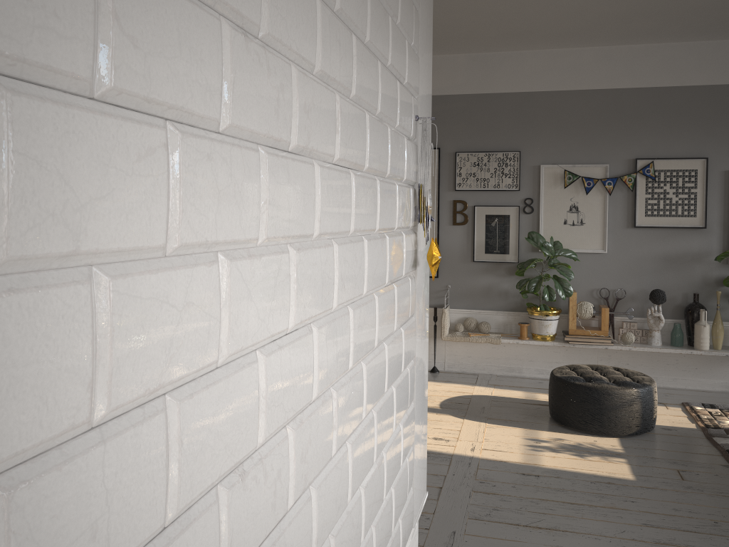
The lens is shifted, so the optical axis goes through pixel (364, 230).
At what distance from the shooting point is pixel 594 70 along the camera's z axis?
18.5 feet

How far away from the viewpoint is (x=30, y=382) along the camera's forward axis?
0.39 metres

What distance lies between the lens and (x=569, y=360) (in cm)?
573

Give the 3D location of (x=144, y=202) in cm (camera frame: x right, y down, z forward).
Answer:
(-18, -2, 50)

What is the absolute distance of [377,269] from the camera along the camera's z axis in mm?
1287

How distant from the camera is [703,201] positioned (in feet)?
17.7

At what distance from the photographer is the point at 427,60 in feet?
6.14

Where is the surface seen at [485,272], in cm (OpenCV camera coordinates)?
(114, 39, 591)

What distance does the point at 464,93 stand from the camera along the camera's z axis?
5923 millimetres

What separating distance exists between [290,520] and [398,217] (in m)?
0.79

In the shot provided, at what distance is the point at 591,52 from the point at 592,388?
9.96 ft

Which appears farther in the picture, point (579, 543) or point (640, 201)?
point (640, 201)

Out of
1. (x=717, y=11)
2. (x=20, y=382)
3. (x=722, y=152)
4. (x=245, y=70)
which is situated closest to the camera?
(x=20, y=382)

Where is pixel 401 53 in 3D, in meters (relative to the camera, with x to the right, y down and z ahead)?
(0.09, -0.42, 1.48)

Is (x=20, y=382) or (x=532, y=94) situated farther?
(x=532, y=94)

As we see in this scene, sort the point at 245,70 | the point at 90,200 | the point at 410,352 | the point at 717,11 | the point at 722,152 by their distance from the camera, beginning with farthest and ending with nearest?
the point at 722,152 → the point at 717,11 → the point at 410,352 → the point at 245,70 → the point at 90,200

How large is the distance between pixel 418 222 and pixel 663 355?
4705 mm

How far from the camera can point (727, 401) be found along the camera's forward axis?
510 cm

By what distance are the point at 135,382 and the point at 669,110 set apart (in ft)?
19.2

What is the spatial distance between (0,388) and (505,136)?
18.9 feet

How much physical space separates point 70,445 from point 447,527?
2.90 metres

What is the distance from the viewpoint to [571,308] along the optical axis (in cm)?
547

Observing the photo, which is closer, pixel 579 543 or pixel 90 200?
pixel 90 200
